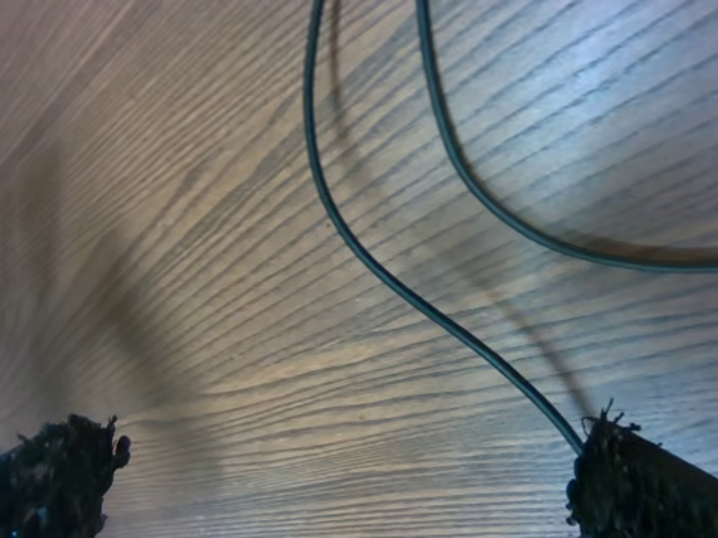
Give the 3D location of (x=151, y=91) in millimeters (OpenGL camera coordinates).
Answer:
(-118, 101, -272)

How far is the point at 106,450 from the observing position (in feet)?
0.306

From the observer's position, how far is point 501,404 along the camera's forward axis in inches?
8.65

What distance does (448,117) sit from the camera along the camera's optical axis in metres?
0.201

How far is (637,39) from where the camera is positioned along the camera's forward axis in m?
0.167

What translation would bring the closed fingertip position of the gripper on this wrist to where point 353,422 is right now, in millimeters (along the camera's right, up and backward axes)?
(-1, -47, -164)

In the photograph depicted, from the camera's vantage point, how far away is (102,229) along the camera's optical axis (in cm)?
31.9

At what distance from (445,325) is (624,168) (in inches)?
3.75

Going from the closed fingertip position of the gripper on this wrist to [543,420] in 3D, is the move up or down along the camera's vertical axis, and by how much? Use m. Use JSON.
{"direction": "down", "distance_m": 0.032}

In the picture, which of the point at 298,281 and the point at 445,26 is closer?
the point at 445,26

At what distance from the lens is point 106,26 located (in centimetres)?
27.7

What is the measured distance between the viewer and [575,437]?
205mm

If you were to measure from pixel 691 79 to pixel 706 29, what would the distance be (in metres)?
0.016

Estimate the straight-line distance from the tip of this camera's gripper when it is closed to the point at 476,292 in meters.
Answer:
0.132

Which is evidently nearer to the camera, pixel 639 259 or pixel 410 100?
pixel 639 259

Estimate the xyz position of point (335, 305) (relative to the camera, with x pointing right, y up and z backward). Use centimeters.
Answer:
(-1.2, -1.9, -24.8)

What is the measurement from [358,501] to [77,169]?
0.903ft

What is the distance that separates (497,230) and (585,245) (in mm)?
34

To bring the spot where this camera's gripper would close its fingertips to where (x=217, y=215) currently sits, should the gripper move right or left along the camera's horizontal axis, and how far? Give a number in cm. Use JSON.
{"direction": "left", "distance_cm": 7.7}

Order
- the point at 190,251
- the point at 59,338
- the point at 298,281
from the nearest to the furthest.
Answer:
the point at 298,281
the point at 190,251
the point at 59,338

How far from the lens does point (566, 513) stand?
218 mm

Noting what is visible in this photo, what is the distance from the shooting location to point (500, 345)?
21.4cm

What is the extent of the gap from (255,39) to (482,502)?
25.1 cm

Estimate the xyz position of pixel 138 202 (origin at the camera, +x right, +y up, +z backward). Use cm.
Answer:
(-13.7, 4.1, -29.7)

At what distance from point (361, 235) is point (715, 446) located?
6.48 inches

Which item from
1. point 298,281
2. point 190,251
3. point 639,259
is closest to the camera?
point 639,259

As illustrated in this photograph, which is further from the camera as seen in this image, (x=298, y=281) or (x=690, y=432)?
(x=298, y=281)
